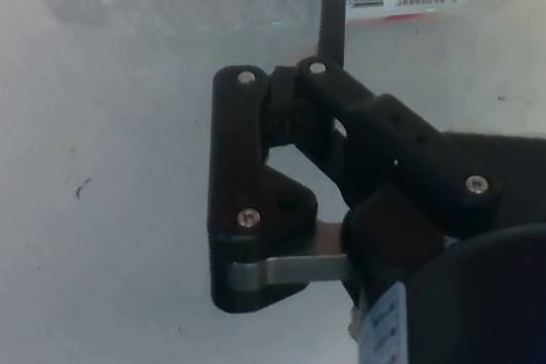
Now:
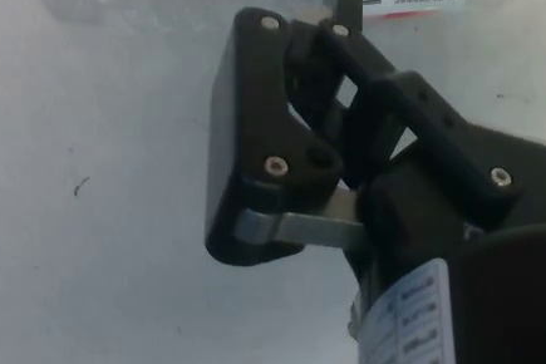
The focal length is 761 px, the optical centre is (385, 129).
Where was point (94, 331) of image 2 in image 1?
[96, 332]
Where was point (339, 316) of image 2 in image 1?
[341, 318]
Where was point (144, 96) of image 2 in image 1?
[147, 97]
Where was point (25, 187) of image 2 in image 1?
[28, 188]
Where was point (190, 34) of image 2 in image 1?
[192, 35]
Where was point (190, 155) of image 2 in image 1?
[192, 155]
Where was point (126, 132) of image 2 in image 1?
[128, 133]
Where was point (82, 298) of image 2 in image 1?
[84, 298]
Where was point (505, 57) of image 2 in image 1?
[506, 59]
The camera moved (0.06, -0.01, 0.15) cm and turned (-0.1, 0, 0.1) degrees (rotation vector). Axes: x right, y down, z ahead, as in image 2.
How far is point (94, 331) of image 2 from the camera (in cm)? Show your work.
Same point in image 1: (96, 332)
Lens distortion: small
With the camera's turn undone = (96, 332) rotated by (0.1, 0, -0.1) degrees = (96, 331)
Disparity in x = 96 - 94 = 2 px, too small to triangulate
Depth by eye ≈ 47.9 cm
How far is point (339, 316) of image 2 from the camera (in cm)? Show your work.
Same point in image 1: (341, 318)
Lens distortion: small
With the camera's turn undone = (341, 318) rotated by (0.1, 0, -0.1) degrees = (341, 317)
Disparity in x = 341 - 339 = 2 px, too small to triangulate
Depth by eye ≈ 48.4 cm
